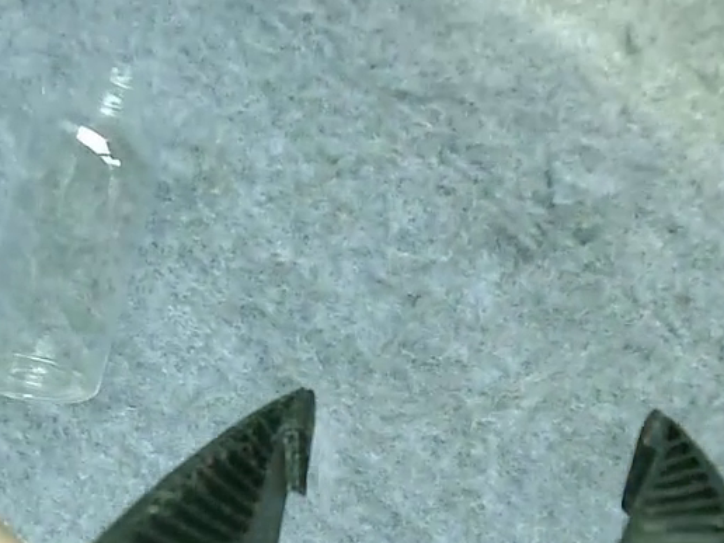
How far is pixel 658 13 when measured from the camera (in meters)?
0.220

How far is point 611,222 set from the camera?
22.1 centimetres

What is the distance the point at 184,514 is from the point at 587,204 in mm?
178

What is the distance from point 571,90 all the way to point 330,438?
15.0 centimetres

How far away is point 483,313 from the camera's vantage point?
225 mm

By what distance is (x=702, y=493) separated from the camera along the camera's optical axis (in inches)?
3.66

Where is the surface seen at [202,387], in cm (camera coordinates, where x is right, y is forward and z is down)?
(-5.9, 23.2, 4.3)

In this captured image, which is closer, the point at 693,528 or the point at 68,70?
the point at 693,528

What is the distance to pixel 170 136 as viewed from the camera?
23.3cm

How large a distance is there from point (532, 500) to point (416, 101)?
0.148 meters

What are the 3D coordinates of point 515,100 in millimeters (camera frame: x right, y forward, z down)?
(54, 224, -60)

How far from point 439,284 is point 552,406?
5.9 centimetres

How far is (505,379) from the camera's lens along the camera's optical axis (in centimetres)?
22.4

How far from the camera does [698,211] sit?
21.9 centimetres

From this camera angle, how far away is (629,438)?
0.221 metres

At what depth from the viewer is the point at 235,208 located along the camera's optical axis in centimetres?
23.1

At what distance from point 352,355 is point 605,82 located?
0.428 feet

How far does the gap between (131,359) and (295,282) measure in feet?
0.221

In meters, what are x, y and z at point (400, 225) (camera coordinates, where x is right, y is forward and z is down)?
(0.014, 0.227, -0.017)

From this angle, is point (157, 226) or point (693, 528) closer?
point (693, 528)

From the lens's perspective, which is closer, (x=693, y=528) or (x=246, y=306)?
(x=693, y=528)
